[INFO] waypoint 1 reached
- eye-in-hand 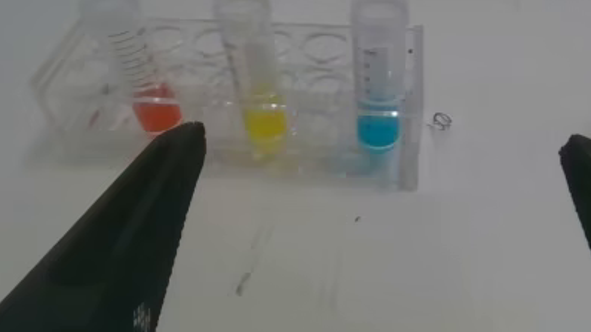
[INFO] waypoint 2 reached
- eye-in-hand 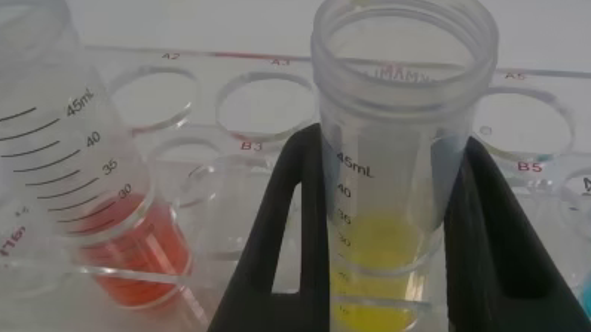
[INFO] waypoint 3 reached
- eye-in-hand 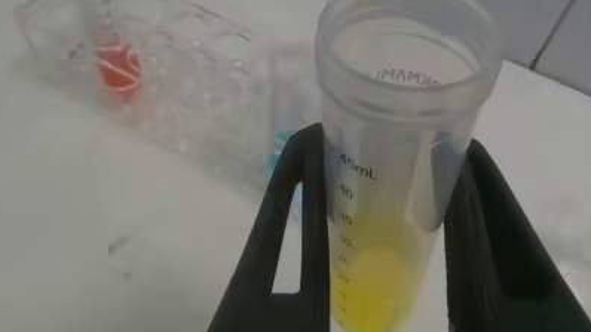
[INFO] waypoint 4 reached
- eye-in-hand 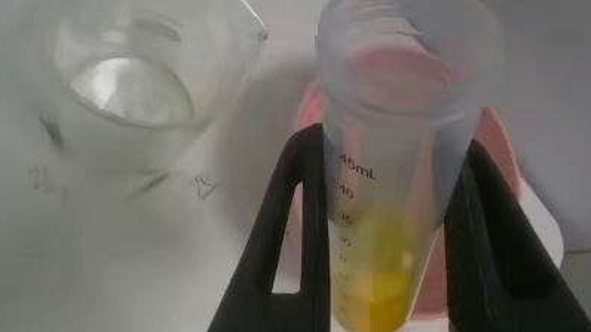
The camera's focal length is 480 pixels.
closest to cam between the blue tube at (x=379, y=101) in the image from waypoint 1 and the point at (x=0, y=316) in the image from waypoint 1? The point at (x=0, y=316) in the image from waypoint 1.
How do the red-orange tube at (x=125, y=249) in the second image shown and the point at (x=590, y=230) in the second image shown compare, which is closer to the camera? The red-orange tube at (x=125, y=249) in the second image shown.
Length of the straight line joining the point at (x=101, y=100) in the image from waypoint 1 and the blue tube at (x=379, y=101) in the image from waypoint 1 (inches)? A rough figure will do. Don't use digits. Ten inches.
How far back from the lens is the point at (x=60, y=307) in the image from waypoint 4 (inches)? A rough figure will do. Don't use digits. Ten inches.
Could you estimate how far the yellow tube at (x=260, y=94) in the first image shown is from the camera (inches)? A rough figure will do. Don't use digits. Eleven inches.
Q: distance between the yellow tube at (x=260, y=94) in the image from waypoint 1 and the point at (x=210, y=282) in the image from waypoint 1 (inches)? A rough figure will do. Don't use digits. Five inches.
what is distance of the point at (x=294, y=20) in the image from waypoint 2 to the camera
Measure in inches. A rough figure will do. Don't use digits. Twelve inches.
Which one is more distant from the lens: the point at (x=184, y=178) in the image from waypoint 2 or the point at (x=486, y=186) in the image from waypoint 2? The point at (x=184, y=178) in the image from waypoint 2.
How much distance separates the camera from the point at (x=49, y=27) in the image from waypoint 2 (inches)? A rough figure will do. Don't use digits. Four inches.
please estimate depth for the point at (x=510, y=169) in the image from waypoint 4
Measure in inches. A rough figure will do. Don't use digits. Eleven inches.
